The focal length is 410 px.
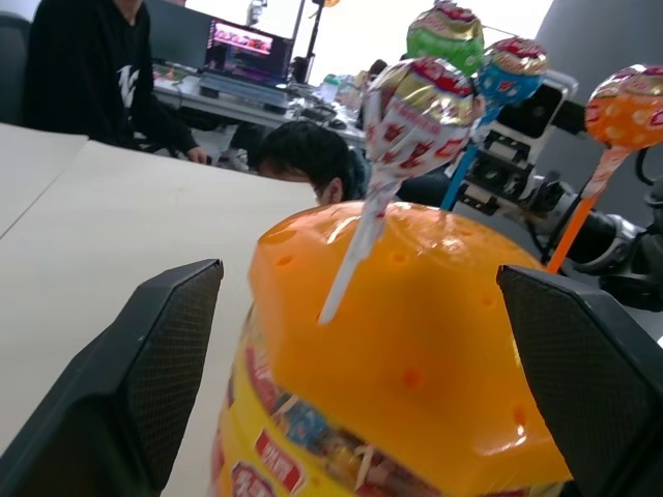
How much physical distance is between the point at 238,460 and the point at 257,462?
0.042 ft

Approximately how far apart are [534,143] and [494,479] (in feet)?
0.983

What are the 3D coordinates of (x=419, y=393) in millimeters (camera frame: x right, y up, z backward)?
(21, -35, -100)

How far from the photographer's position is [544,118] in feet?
1.024

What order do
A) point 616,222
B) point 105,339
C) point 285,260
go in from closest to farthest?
point 105,339 → point 285,260 → point 616,222

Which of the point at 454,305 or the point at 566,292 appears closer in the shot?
the point at 566,292

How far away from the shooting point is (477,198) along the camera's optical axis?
36.2 cm

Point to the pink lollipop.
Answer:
(416,101)

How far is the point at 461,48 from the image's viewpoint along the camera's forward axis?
127 mm

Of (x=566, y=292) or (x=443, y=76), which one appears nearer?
(x=566, y=292)

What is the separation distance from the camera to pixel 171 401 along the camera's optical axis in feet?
0.229

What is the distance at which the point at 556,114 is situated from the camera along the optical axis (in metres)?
0.309

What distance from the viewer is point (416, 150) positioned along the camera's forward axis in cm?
10.5

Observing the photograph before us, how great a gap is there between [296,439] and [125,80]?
111.2 cm

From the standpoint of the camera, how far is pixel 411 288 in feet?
0.383

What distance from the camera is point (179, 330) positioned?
0.242 ft

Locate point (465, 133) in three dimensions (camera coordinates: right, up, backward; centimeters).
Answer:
(3.5, 3.1, -10.7)
